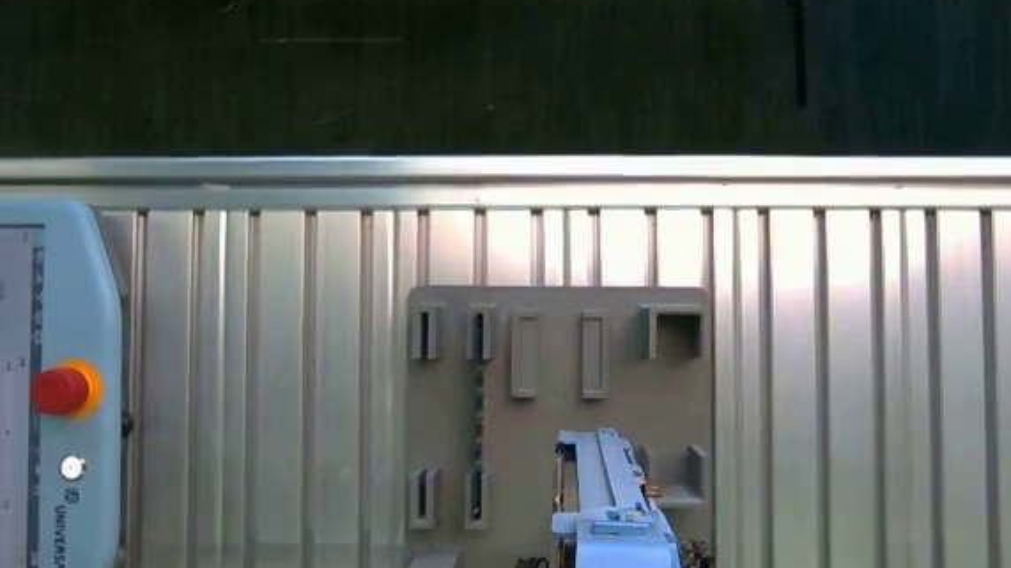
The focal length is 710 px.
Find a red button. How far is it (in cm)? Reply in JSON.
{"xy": [61, 390], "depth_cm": 42.0}
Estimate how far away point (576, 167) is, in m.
0.490
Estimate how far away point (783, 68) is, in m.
1.311
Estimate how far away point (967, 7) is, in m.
1.323
